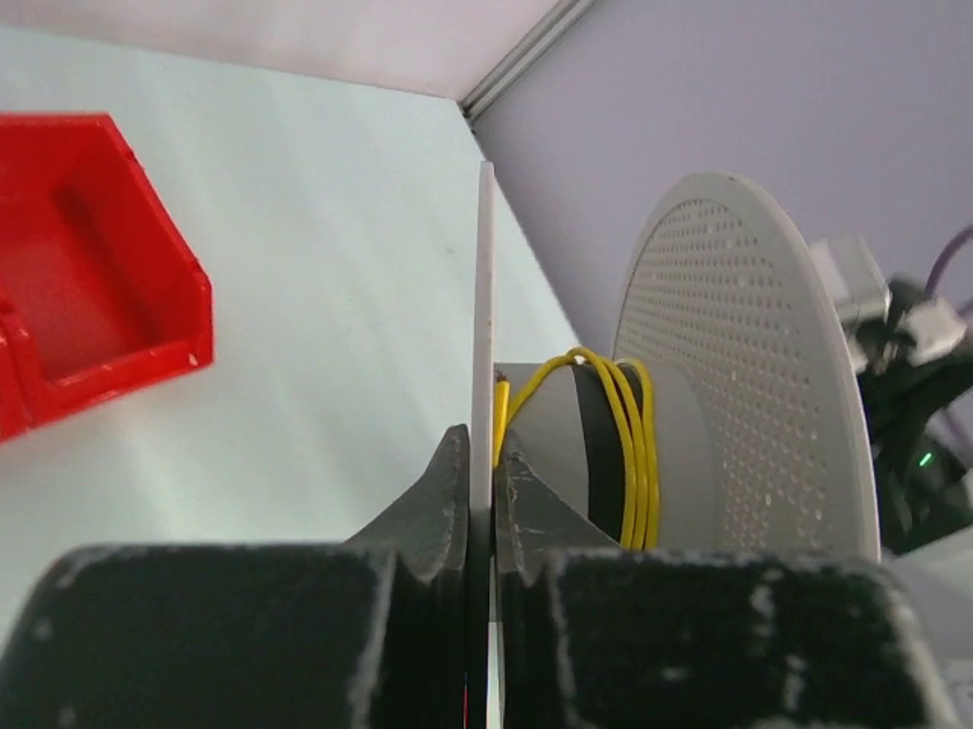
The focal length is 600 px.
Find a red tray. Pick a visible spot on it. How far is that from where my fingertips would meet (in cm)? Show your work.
Where the fingertips would meet: pixel (484, 439), depth ≈ 14.9 cm
Red tray: pixel (107, 299), depth ≈ 43.3 cm
Forward = object depth − fingertip depth = 43.3 − 14.9 = 28.4 cm
Right of the fingertips ≈ -28.1 cm
Down from the fingertips ≈ -6.9 cm
Distance = √(forward² + right² + down²) = √(28.4² + (-28.1)² + (-6.9)²) = 40.5 cm
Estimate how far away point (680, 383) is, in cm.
17.6
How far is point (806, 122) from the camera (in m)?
0.69
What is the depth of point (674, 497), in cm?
15.5
